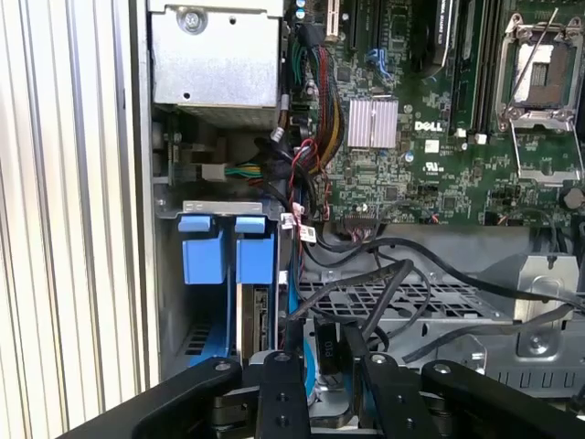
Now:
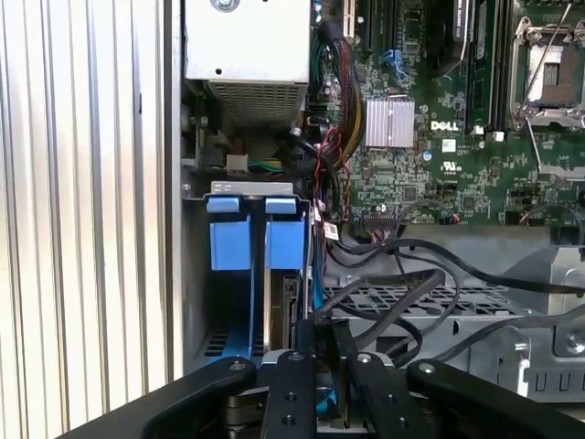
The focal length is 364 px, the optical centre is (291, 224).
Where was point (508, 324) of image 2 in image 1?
[470, 332]
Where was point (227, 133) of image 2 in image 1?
[204, 141]
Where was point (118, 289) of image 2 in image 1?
[107, 282]
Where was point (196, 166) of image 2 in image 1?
[170, 183]
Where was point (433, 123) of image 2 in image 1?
[417, 123]
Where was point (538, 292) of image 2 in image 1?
[506, 297]
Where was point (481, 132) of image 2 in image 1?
[463, 134]
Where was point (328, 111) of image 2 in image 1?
[311, 110]
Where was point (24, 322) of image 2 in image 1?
[18, 312]
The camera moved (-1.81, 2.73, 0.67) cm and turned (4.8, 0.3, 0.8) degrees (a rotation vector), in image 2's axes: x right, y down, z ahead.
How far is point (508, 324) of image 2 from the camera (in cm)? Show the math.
In image 1: (470, 332)
Lens distortion: small
Without the rotation = (470, 332) rotated by (-4.8, -0.3, -0.8) degrees = (474, 363)
Parallax in y = 363 - 324 = 39 px
Pixels from centre = 363 - 224 = 139 px
Depth = (focal length × move down - pixels from centre × move ahead) / parallax = (364 × 2.73 - 139 × 0.67) / 39 = (993.72 - 93.13) / 39 = 900.59 / 39 = 23.1 cm
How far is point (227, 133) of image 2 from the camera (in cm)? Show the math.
In image 1: (204, 141)
Lens distortion: small
Without the rotation = (204, 141) rotated by (-4.8, -0.3, -0.8) degrees = (202, 174)
Parallax in y = 174 - 133 = 41 px
Pixels from centre = 174 - 224 = -50 px
Depth = (focal length × move down - pixels from centre × move ahead) / parallax = (364 × 2.73 - (-50) × 0.67) / 41 = (993.72 - (-33.5)) / 41 = 1027.22 / 41 = 25.1 cm
